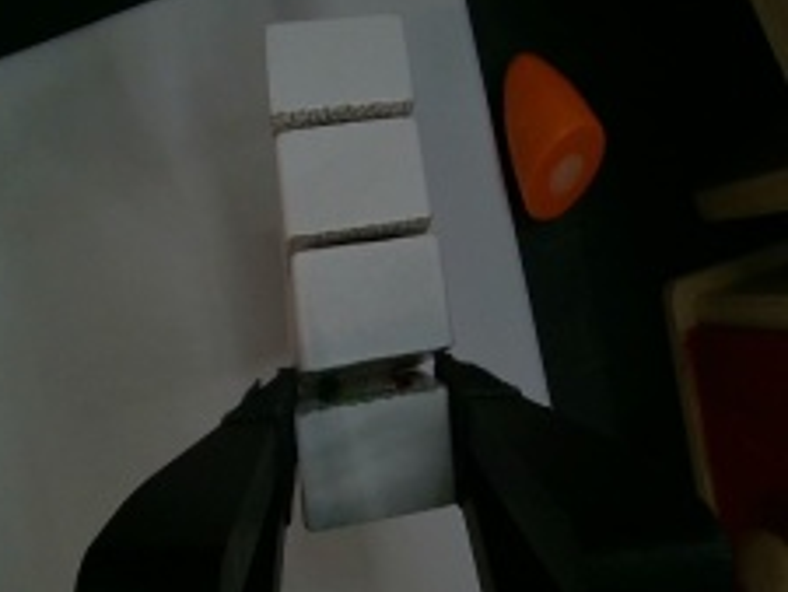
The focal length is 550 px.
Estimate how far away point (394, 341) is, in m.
0.11
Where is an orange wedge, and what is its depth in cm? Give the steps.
Position in the image: (555, 120)
Opposite edges: (505, 140), (599, 128)
Apparent size = sqrt((599 - 505)^2 + (140 - 128)^2) = 95 px
Real size ≈ 3.0 cm
Distance from the camera = focal length * real size / apparent size = 550 * 3.0 / 95 = 17.4 cm
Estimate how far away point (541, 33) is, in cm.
20.3
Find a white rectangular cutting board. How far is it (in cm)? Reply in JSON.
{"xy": [103, 296], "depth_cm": 18.4}
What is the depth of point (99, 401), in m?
0.18
